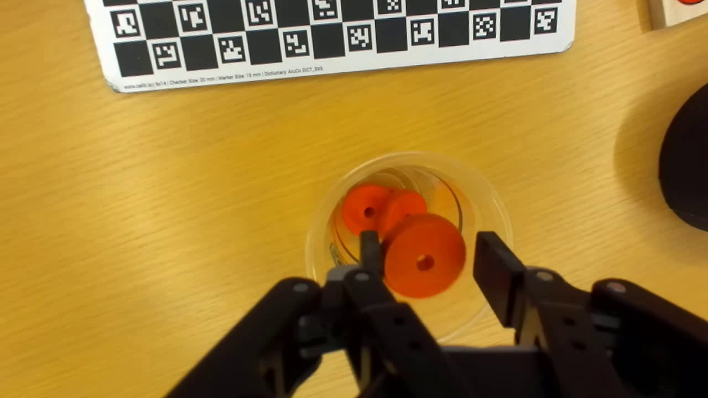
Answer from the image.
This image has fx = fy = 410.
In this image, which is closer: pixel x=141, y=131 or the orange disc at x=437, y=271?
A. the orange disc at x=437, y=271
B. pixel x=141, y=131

A.

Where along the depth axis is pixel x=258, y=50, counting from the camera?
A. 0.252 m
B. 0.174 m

A.

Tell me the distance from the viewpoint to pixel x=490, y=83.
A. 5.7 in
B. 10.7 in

B.

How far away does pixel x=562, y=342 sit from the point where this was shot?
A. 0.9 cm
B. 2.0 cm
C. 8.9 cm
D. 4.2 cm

C.

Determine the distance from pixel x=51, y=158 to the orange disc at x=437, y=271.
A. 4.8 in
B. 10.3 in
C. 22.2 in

B.

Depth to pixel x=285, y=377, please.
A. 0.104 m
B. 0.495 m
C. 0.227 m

A.

